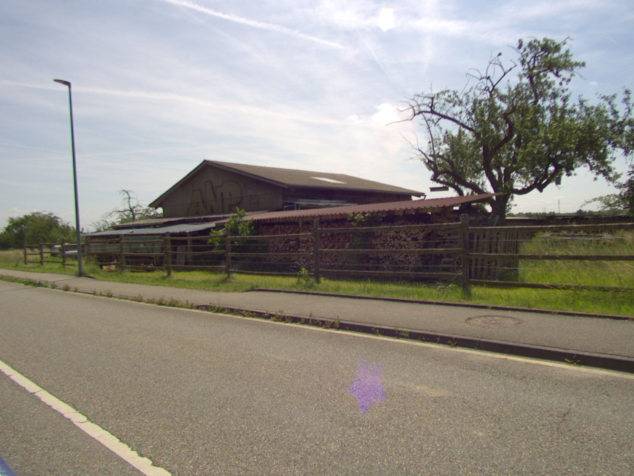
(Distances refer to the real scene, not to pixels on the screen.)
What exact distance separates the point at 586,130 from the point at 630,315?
31.6 ft

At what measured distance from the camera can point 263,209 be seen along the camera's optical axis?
26.6 metres

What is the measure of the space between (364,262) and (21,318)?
9.52 m

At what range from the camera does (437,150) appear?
2157cm

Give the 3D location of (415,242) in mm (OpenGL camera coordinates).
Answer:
(2996, -123, -13028)

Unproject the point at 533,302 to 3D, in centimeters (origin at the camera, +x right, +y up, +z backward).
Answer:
(349, -100, -687)

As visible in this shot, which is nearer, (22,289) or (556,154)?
(556,154)

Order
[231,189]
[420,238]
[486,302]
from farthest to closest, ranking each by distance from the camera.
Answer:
[231,189], [420,238], [486,302]

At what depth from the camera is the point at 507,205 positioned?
18.7 metres

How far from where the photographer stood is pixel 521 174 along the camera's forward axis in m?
16.2

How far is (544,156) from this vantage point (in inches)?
535

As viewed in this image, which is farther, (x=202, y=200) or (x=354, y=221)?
(x=202, y=200)

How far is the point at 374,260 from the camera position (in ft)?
46.8

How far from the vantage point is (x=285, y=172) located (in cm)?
3252

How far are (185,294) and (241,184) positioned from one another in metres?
16.8

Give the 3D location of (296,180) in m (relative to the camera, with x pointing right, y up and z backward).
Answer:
(-1.30, 3.59, -27.79)

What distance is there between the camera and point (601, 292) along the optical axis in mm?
6955

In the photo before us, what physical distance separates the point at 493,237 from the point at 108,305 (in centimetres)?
1020

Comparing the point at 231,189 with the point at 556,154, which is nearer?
the point at 556,154

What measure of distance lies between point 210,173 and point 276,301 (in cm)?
2312

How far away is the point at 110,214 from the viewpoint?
47874 millimetres

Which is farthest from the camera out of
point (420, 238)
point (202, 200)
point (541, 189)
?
point (202, 200)

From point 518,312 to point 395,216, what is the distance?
8.13m
